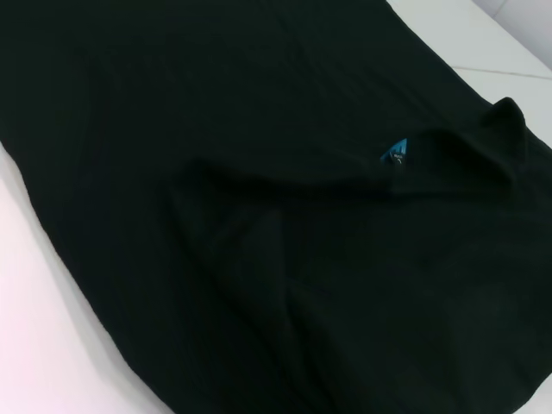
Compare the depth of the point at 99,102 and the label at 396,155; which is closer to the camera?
The point at 99,102 is nearer the lens.
